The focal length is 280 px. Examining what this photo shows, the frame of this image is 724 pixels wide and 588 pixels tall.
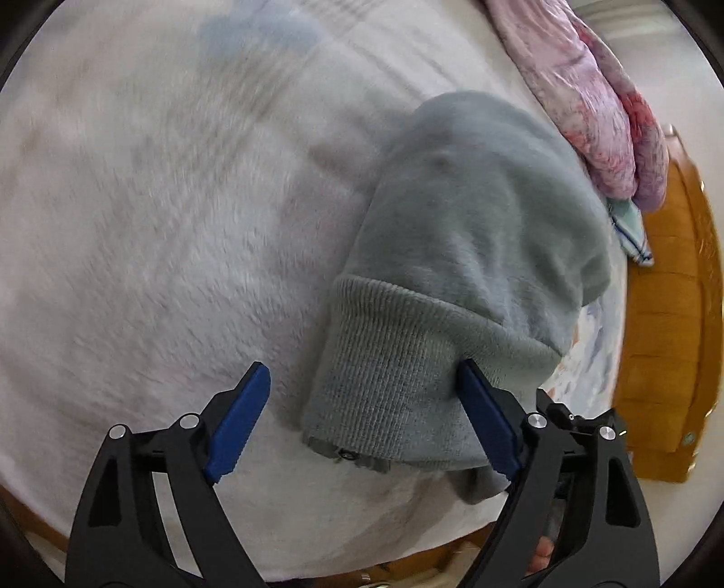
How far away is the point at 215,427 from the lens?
6.7 centimetres

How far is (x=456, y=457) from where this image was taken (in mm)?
110

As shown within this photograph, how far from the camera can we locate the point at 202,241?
0.113 meters

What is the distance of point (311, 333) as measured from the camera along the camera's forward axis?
0.460ft

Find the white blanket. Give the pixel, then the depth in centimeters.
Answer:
(158, 249), 10.2 centimeters

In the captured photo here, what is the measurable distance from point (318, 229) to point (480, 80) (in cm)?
28.7

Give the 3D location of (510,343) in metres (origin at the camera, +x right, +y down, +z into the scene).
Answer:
(0.064, 0.022, 0.107)

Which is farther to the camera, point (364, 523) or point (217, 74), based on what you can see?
point (364, 523)

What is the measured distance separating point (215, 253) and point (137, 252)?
0.040m

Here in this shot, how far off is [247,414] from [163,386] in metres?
0.056

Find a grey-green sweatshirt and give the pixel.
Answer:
[466, 235]

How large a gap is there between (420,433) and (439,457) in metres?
0.019

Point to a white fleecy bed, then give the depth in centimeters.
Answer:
[158,225], 10.1 centimeters

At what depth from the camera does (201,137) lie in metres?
0.108

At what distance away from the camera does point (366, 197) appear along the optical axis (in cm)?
15.6

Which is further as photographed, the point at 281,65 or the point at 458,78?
the point at 458,78

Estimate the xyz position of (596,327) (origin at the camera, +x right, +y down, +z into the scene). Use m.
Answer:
(0.533, 0.081, 0.462)

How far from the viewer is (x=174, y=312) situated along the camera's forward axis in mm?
106

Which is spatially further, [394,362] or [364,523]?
[364,523]

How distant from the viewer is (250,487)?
0.125m
